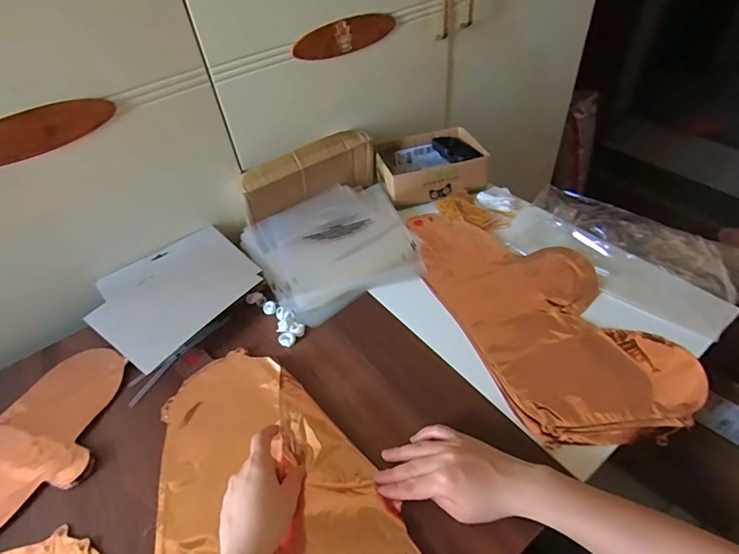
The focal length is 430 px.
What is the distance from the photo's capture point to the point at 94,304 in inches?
25.26

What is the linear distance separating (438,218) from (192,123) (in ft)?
1.399

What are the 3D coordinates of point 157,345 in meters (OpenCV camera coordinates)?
(-0.278, 0.090, 0.560)

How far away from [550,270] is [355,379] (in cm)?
32.6

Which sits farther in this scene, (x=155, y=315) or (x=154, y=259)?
(x=154, y=259)

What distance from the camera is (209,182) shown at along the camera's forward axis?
2.355 feet

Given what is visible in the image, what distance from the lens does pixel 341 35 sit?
0.670 m

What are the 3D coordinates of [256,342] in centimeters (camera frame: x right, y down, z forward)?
(-15.3, 8.9, 57.7)

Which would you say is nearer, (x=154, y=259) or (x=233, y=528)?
(x=233, y=528)

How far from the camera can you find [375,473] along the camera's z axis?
0.440m

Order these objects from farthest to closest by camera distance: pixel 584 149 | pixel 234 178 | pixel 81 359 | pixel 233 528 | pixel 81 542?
pixel 584 149 → pixel 234 178 → pixel 81 359 → pixel 81 542 → pixel 233 528

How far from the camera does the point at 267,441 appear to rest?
422 mm

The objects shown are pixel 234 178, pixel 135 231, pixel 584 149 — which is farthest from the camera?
pixel 584 149

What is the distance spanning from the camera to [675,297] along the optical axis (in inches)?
22.69

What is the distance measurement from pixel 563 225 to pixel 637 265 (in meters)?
0.120

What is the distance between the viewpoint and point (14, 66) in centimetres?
101.6

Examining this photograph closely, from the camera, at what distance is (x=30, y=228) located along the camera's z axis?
0.572 metres

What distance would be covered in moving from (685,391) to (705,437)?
240 millimetres

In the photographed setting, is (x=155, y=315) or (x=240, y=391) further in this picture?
(x=155, y=315)

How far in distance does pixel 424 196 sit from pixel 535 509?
0.519 meters

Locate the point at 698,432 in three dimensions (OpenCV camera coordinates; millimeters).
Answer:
(499, 237, 645)

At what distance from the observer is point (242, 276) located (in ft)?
2.133

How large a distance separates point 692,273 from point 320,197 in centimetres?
57.7
